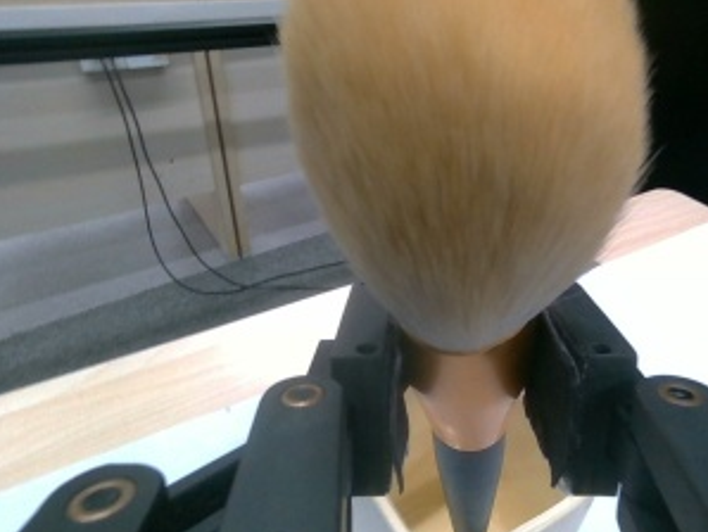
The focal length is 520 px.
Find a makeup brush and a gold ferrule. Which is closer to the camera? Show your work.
Makeup brush: pixel (466, 96), depth ≈ 5.3 cm
Gold ferrule: pixel (466, 383), depth ≈ 8.7 cm
Comparison: 5.3 < 8.7
Closer: makeup brush
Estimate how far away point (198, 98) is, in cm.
124.0
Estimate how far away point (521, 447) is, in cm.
23.0
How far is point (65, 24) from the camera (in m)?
0.748
